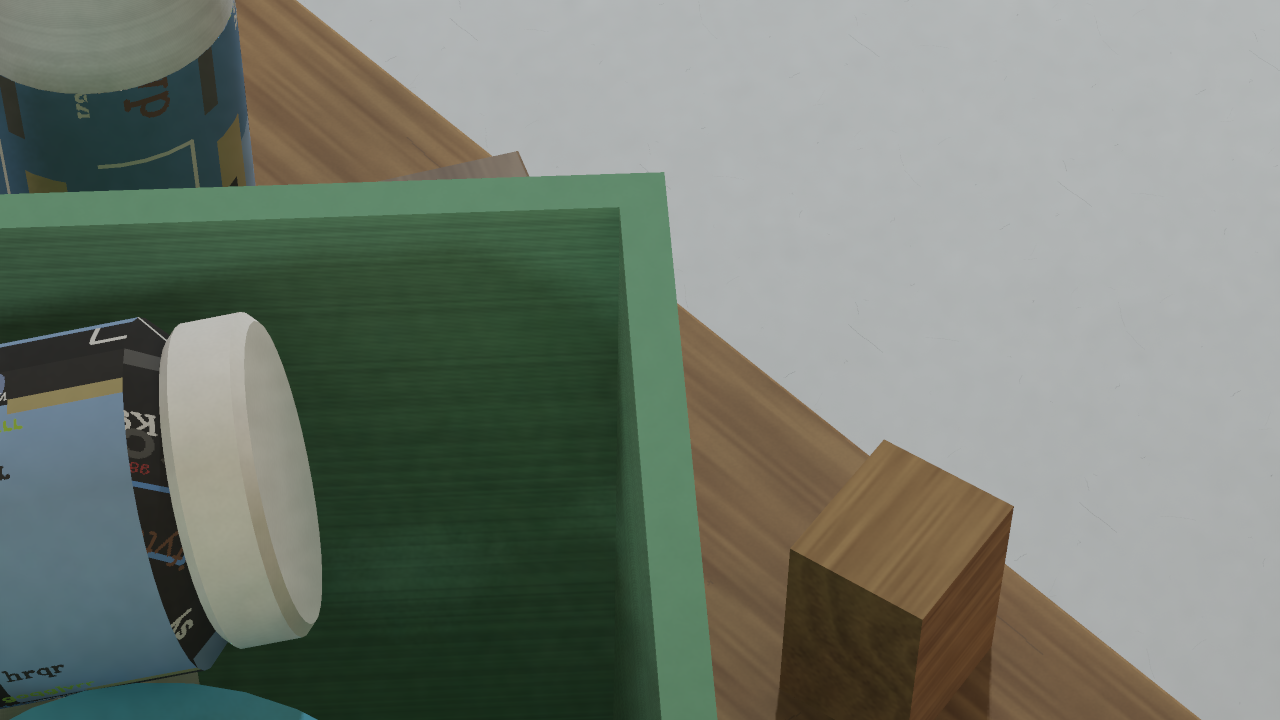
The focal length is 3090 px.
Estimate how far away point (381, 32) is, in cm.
211.7
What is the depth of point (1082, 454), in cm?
186.6
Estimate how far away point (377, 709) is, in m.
0.69
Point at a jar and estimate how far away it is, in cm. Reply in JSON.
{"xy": [148, 505], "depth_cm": 51.8}
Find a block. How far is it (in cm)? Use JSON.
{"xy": [893, 591], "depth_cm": 67.0}
